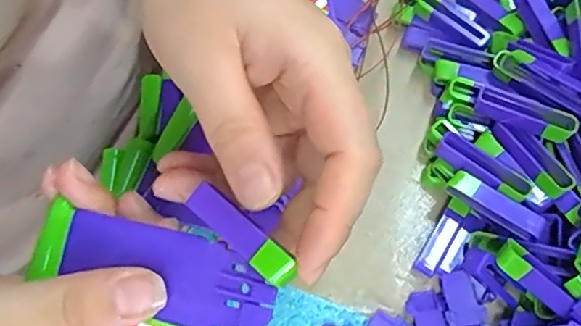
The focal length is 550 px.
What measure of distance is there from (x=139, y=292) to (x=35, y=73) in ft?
0.530

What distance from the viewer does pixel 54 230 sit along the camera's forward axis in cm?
20.5

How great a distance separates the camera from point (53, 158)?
1.014ft

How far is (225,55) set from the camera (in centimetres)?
18.0

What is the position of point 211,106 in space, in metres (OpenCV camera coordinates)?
(-0.025, -0.018, 0.181)

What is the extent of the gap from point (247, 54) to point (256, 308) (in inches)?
3.22

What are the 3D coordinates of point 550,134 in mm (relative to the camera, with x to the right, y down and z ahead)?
(121, -13, 248)

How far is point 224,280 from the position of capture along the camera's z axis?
0.184 meters

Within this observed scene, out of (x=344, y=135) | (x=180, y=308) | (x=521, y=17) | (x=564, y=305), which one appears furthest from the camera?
(x=521, y=17)

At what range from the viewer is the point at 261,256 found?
17.9 cm

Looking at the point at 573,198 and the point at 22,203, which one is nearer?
the point at 573,198

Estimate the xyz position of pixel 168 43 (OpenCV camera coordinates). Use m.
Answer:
(-0.040, -0.039, 0.184)

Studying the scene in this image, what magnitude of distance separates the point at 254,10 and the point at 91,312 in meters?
0.107

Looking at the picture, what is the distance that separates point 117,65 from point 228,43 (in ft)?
0.557

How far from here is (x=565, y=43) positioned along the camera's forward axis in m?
0.265

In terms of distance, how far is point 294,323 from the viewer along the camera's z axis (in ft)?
0.876

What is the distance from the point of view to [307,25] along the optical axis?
0.179 metres

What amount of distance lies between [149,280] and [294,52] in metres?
0.087

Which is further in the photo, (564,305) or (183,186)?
(564,305)

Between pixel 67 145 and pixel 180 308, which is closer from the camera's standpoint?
pixel 180 308

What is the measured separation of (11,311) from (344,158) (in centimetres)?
10.6

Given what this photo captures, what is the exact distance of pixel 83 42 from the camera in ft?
1.010

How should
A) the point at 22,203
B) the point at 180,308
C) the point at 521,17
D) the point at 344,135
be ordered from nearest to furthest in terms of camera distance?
the point at 344,135 → the point at 180,308 → the point at 521,17 → the point at 22,203
